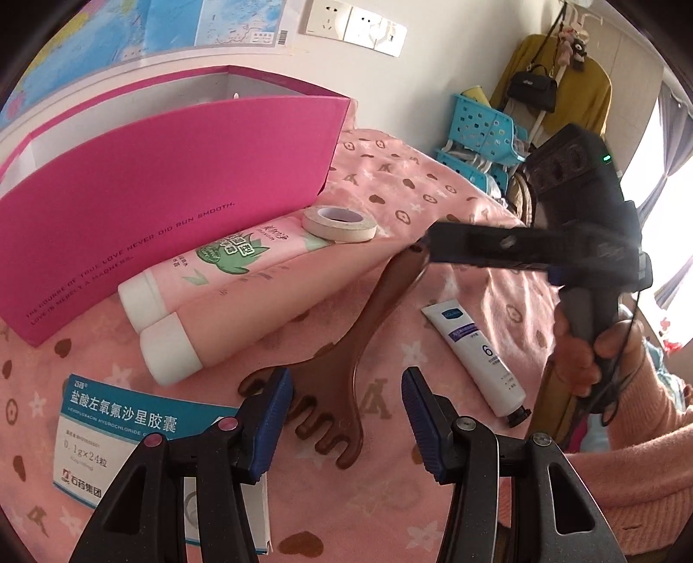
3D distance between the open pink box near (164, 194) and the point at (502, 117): 0.820 m.
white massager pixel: Not in this picture.
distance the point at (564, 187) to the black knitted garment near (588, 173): Can't see any black knitted garment.
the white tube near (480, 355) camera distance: 0.149 m.
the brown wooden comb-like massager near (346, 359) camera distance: 0.123 m.
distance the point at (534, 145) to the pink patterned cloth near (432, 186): 0.874 m.
